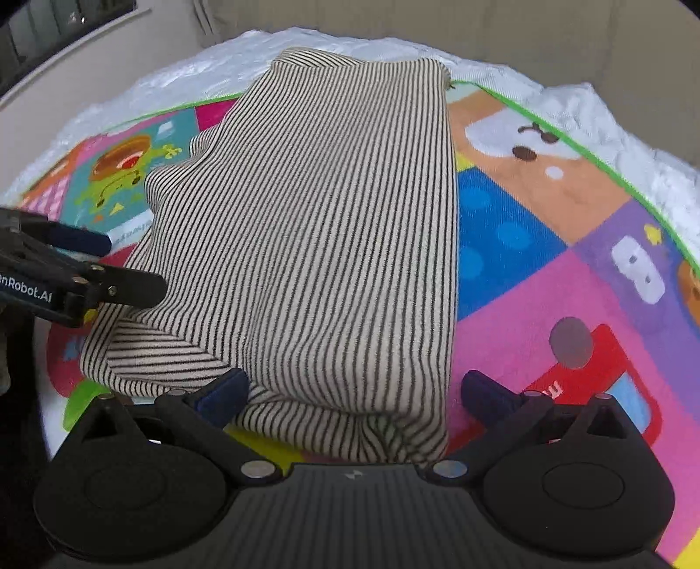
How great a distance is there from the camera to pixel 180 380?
13.6 centimetres

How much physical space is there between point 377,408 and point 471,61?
19.51 inches

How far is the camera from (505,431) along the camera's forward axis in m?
0.07

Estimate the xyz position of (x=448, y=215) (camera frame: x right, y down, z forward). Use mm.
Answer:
(51, -43, 165)

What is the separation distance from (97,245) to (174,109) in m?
0.26

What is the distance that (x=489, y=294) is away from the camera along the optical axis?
15.7cm

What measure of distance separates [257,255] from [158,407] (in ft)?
0.33

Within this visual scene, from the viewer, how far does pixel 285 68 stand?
230 mm

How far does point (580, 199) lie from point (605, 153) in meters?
0.12

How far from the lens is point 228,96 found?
0.33 meters

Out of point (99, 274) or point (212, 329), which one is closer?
point (99, 274)

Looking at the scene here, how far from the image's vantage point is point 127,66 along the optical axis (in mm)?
924

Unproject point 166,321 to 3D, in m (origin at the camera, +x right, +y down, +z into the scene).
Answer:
(-0.096, 0.013, 0.149)

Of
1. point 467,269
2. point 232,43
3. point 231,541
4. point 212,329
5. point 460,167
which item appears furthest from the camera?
point 232,43

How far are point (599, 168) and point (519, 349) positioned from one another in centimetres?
20.2

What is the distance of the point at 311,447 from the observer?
115 mm

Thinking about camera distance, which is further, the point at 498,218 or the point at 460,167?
the point at 460,167

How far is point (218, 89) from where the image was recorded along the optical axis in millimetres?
359

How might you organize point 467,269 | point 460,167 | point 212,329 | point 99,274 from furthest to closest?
point 460,167
point 467,269
point 212,329
point 99,274

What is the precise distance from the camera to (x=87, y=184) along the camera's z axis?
0.857 ft

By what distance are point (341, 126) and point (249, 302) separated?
13.2cm

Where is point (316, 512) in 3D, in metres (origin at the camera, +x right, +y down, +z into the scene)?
(-0.006, 0.036, 0.046)

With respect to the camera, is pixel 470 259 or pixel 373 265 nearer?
pixel 373 265
